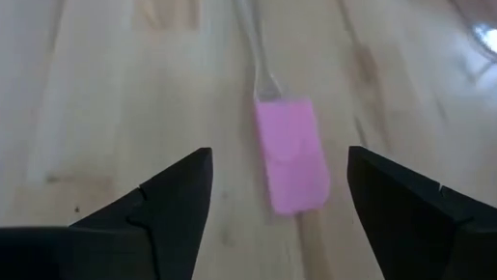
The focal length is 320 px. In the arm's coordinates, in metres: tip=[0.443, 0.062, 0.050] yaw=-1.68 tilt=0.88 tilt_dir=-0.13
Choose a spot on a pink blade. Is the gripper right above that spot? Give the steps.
Pink blade: pixel (294, 161)
Spot straight below the gripper: (276, 202)
Offset right in the image ≈ 0.010 m
Offset up in the image ≈ 0.020 m
Image right, in the arm's axes = (cos(yaw), sin(yaw)) = (cos(-1.68), sin(-1.68)) = (-0.109, -0.994)
Image up, in the arm's axes = (-sin(yaw), cos(yaw)) = (0.994, -0.109)
Move = offset right × image right + offset up × image up = 0.010 × (-0.109, -0.994) + 0.020 × (0.994, -0.109) = (0.019, -0.012) m
New position = tip + move = (0.443, 0.062) + (0.019, -0.012) = (0.462, 0.050) m
Length of the move = √(0.019² + (-0.012)²) = 0.022 m
Lined up (within 0.02 m)? 0.022 ≥ 0.02, so no
